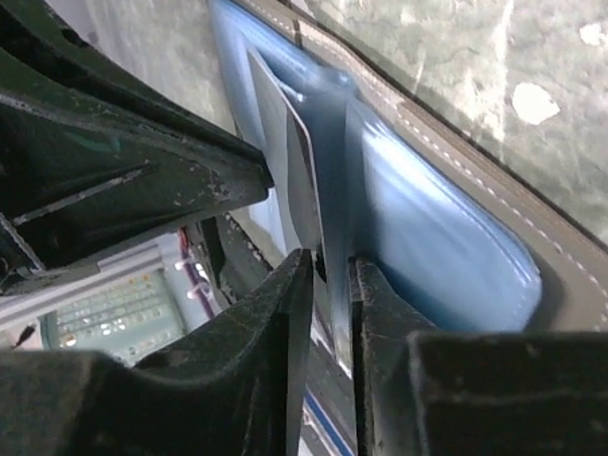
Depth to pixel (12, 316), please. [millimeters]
720 mm.
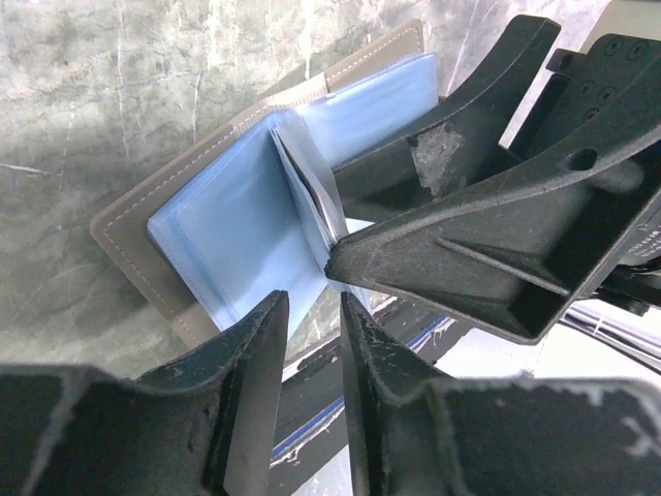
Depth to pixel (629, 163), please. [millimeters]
118 mm.
